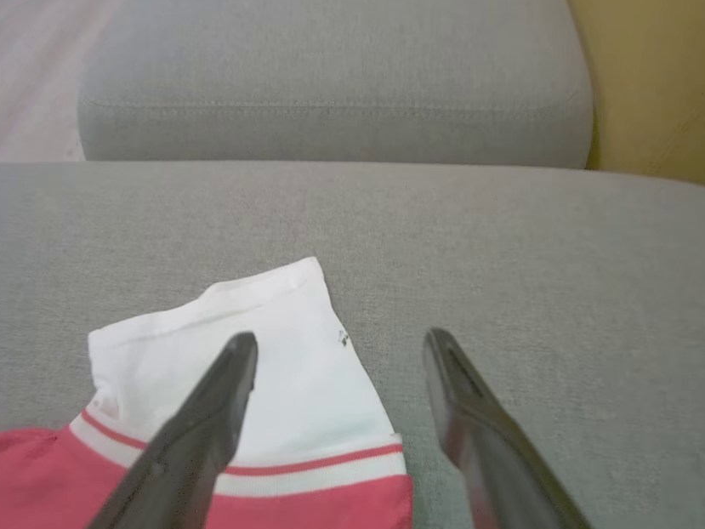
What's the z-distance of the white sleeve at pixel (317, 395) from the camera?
0.188 m
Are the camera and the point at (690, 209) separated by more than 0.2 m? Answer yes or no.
Yes
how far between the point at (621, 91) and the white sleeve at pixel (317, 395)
0.421 m
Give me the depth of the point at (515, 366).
0.210 m
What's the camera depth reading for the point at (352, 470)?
0.170 m
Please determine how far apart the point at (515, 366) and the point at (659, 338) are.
0.081 m
